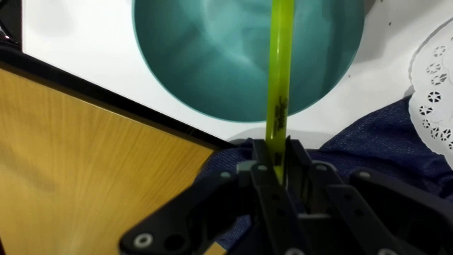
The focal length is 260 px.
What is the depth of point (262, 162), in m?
0.133
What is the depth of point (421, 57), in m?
0.267
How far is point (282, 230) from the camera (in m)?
0.078
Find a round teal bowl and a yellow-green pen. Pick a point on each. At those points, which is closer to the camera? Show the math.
Round teal bowl: at (203, 37), depth ≈ 25.6 cm
Yellow-green pen: at (282, 18), depth ≈ 13.2 cm
Depths: 13.2 < 25.6
Answer: yellow-green pen
